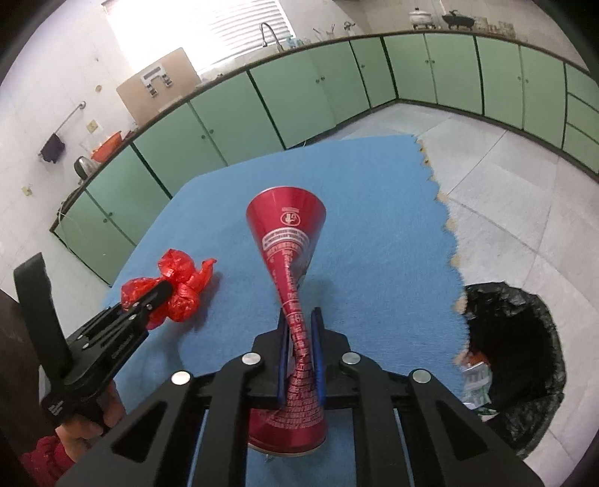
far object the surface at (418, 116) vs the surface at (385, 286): the surface at (418, 116)
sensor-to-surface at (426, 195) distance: 0.20 metres
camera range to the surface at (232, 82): 1.14 metres
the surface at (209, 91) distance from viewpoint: 1.11 metres
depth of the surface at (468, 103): 1.20 metres
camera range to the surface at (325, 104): 1.53 metres
